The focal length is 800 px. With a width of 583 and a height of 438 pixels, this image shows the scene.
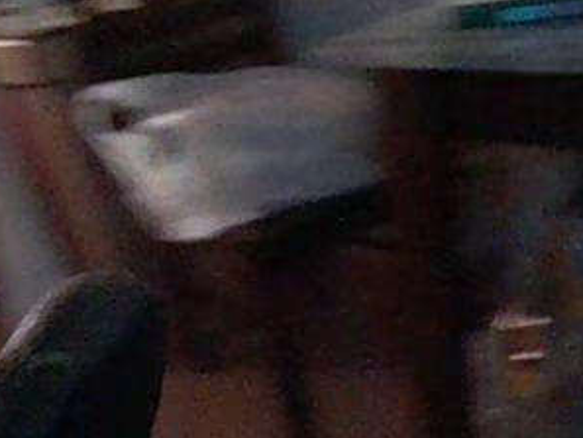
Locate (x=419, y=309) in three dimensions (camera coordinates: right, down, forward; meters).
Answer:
(0.140, 0.100, 0.871)

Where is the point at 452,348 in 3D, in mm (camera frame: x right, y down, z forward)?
(180, 145, 877)

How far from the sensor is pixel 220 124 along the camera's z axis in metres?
1.078

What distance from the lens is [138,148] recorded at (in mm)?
1131

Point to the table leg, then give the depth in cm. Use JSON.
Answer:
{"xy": [436, 321], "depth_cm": 86.2}

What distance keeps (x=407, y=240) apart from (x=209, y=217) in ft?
1.035

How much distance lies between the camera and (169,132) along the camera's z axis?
1.091 metres

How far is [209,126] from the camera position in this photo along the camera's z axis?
107.6 cm

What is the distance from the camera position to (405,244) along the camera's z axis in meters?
0.850

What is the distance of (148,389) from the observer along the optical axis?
0.092 metres

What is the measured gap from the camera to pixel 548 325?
110.1 centimetres

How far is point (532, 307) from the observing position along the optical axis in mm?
1123

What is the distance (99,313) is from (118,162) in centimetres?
111.1

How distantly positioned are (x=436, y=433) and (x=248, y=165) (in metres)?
0.419
